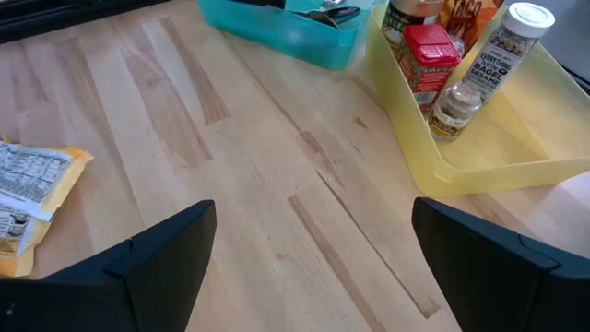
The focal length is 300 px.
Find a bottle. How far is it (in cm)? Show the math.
Position in the image: (527, 19)
Edge pixels: (491, 35), (522, 60)
Apparent span = √((522 − 491)² + (60 − 35)²) = 40 px
True span ≈ 4.2 cm
Depth = focal length × true span ÷ apparent span = 300 × 4.2 ÷ 40 = 31.5 cm
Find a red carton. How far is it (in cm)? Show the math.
Position in the image: (429, 59)
Edge pixels: (413, 25), (443, 87)
Apparent span = √((443 − 413)² + (87 − 25)²) = 69 px
True span ≈ 7.6 cm
Depth = focal length × true span ÷ apparent span = 300 × 7.6 ÷ 69 = 33.0 cm
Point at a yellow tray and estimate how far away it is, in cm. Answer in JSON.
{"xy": [521, 148], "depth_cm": 34.8}
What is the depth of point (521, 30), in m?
0.302
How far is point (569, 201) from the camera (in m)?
0.311
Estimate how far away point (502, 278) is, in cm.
7.3
